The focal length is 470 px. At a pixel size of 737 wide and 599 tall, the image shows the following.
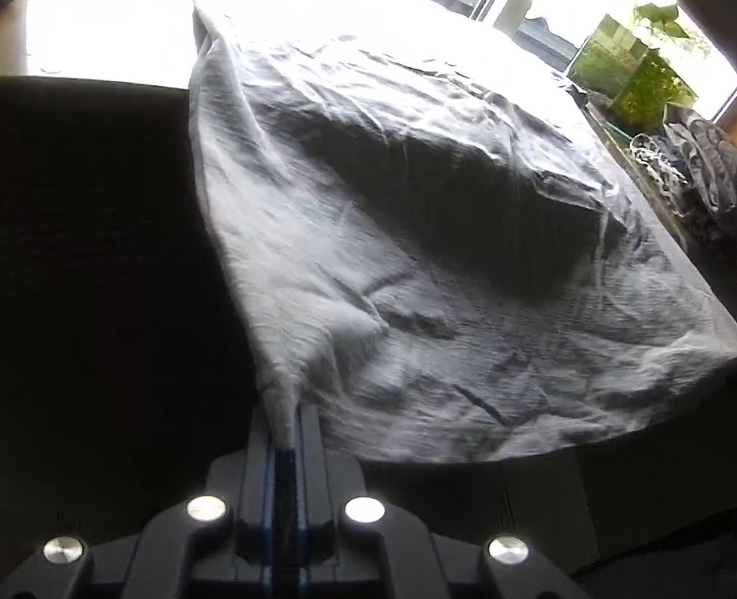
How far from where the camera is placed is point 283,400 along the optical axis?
110mm

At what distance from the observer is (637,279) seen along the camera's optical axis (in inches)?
12.63

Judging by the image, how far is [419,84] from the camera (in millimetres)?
307

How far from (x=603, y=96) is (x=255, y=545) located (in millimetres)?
713

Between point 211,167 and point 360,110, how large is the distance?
112 mm

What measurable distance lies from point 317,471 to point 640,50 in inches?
27.63

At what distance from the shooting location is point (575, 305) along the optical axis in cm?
29.7

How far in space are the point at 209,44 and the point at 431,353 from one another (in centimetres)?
20.6

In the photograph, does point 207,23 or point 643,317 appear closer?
point 207,23

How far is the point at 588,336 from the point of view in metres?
0.287

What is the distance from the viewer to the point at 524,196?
28.8 cm

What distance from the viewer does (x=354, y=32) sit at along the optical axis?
331 millimetres

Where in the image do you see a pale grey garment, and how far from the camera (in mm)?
(436,229), 258 mm

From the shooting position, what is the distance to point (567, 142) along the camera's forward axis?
381 mm

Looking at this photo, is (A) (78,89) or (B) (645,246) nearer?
(A) (78,89)

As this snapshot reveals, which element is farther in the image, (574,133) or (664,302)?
(574,133)

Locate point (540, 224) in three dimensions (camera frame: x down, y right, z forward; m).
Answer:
(-0.050, 0.118, 0.297)

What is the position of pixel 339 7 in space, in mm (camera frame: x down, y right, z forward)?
(-265, -15, 362)

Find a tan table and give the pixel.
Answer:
(89, 33)
